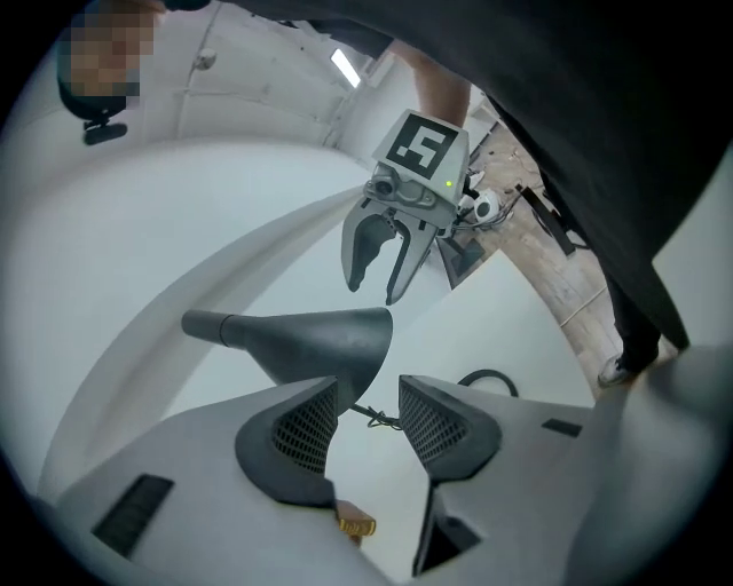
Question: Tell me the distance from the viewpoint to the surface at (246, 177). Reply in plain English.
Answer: The surface at (246, 177) sits about 82.8 centimeters away.

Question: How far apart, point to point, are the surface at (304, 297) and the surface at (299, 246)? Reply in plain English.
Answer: Around 35.8 centimeters, point to point.

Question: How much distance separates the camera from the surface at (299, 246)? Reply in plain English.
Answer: The surface at (299, 246) sits about 93.2 centimeters away.

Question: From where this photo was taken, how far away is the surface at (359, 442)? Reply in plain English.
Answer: I'd estimate 47.1 centimeters.

